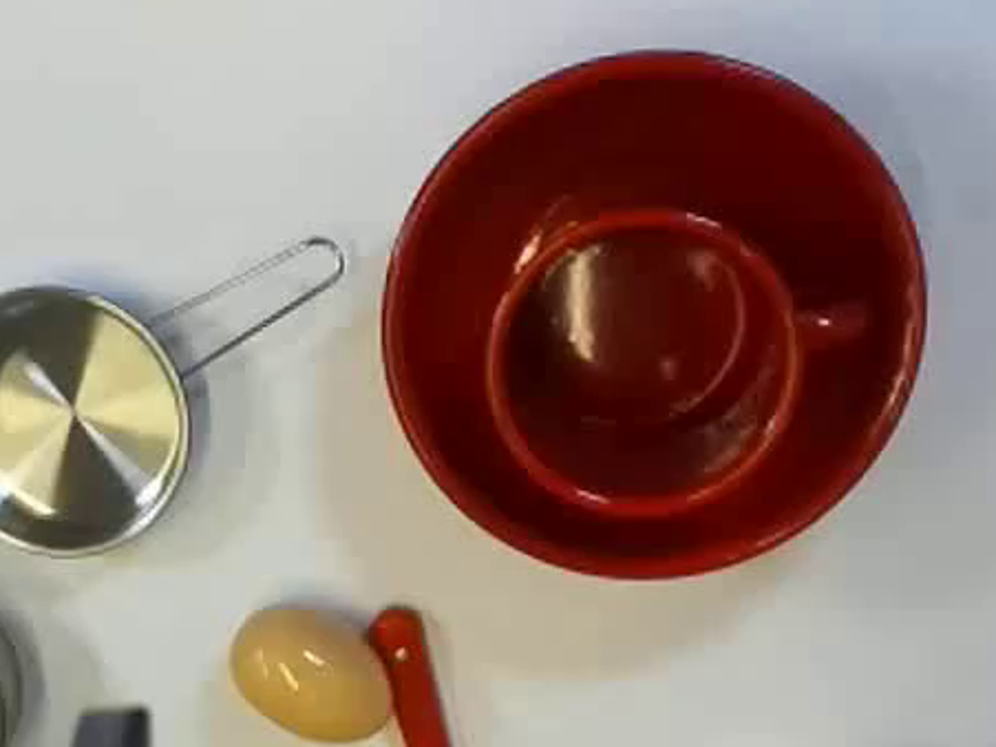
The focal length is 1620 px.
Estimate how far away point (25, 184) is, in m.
0.580
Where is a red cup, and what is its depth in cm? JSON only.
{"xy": [645, 359], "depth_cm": 55.0}
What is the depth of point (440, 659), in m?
0.604
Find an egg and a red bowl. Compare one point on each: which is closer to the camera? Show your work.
Egg: pixel (314, 672), depth ≈ 57.1 cm
Red bowl: pixel (657, 96), depth ≈ 49.7 cm
Comparison: 49.7 < 57.1
Answer: red bowl
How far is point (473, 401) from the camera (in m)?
0.540
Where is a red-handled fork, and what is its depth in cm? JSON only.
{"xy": [425, 726], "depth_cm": 59.7}
